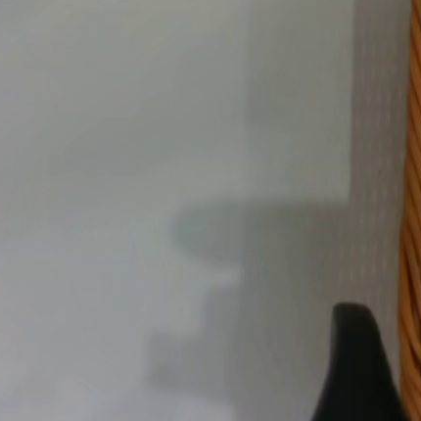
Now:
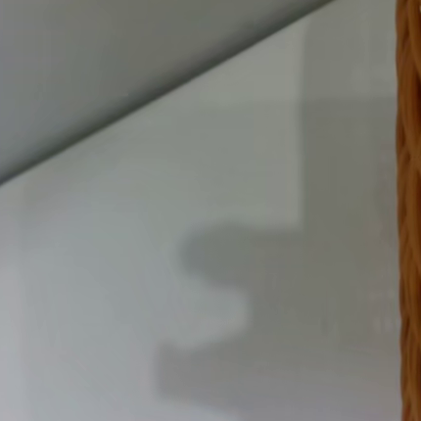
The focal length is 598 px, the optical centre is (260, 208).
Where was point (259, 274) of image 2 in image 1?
[215, 100]
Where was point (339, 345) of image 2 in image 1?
[292, 176]
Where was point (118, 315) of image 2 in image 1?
[65, 133]
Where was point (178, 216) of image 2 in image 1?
[133, 35]
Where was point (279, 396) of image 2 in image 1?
[227, 222]
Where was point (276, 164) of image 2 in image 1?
out of view
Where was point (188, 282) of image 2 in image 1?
[140, 104]
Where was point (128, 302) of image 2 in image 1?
[76, 119]
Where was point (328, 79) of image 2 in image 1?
out of view
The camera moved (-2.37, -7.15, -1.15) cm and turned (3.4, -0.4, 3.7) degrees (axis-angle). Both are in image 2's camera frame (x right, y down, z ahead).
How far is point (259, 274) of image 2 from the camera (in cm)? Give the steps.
In image 1: (215, 100)
Lens distortion: small
Corrected for the turn = (215, 100) rotated by (-3.4, 0.4, -3.7) degrees = (214, 139)
Parallax in y = 139 − 274 = -135 px
Pixels from centre = 139 − 208 = -69 px
Depth = (focal length × move down − pixels from centre × move ahead) / parallax = (598 × (-7.15) − (-69) × (-1.15)) / (-135) = (-4275.7 − 79.35) / (-135) = -4355.05 / (-135) = 32.3 cm
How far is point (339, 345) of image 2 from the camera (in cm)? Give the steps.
In image 1: (292, 176)
Lens distortion: small
Corrected for the turn = (292, 176) rotated by (-3.4, 0.4, -3.7) degrees = (295, 209)
Parallax in y = 209 − 345 = -136 px
Pixels from centre = 209 − 208 = 1 px
Depth = (focal length × move down − pixels from centre × move ahead) / parallax = (598 × (-7.15) − 1 × (-1.15)) / (-136) = (-4275.7 − (-1.15)) / (-136) = -4274.55 / (-136) = 31.4 cm
